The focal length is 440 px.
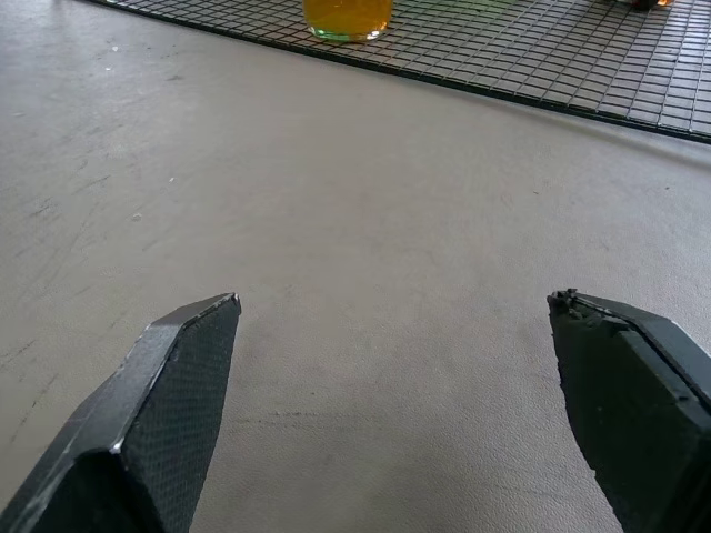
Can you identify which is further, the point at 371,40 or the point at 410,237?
the point at 371,40

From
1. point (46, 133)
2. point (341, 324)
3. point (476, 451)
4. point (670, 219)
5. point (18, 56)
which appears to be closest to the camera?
point (476, 451)

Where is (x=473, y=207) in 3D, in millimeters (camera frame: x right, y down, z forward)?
(45, -22, 160)

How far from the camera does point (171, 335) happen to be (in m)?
0.07

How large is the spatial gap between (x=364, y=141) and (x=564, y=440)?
13.9 centimetres

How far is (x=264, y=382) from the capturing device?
11.0cm

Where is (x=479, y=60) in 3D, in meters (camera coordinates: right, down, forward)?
(0.075, -0.120, 0.251)

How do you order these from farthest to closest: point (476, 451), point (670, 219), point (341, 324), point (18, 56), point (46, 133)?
point (18, 56), point (46, 133), point (670, 219), point (341, 324), point (476, 451)

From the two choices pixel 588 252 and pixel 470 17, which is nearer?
pixel 588 252

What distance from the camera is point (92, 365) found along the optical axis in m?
0.11

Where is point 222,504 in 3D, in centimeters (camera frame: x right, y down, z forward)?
(-2.6, 4.9, 9.0)

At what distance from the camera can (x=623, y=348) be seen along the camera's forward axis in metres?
0.07

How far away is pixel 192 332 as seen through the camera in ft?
0.25

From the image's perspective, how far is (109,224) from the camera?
15.4cm

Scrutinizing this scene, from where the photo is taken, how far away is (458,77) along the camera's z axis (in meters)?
0.23

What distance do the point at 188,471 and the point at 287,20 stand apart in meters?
0.31

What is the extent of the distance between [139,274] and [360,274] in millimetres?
69

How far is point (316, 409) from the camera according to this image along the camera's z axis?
10.6 centimetres

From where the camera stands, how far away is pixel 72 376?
0.364ft

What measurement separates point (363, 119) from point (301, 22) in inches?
5.59

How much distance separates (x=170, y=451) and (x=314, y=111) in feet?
0.59

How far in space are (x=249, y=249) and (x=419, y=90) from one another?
14.0cm

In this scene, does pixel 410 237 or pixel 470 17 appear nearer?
pixel 410 237
